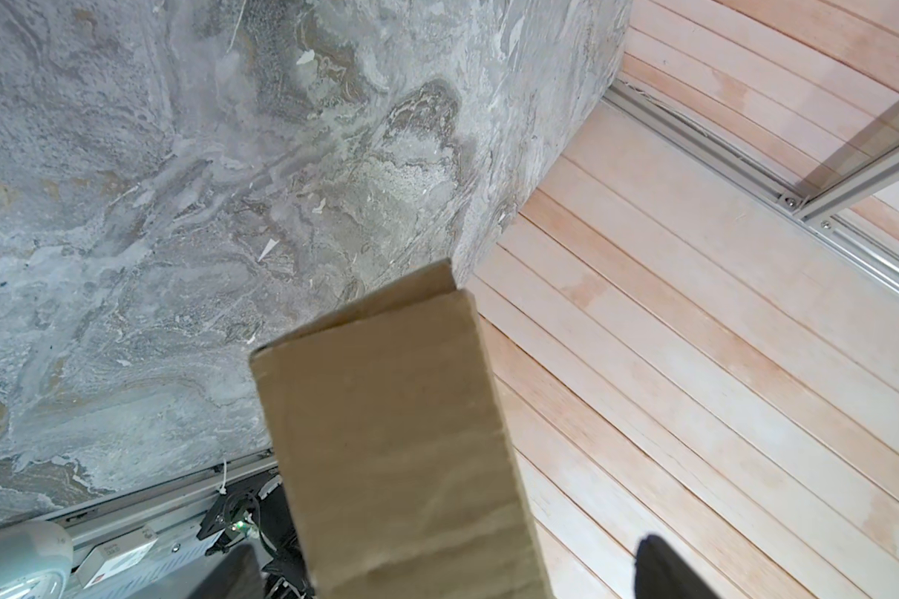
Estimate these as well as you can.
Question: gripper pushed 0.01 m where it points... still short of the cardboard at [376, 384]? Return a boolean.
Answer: True

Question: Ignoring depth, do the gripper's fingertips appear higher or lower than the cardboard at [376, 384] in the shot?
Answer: Lower

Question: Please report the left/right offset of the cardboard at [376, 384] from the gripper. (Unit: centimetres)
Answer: left by 1.5

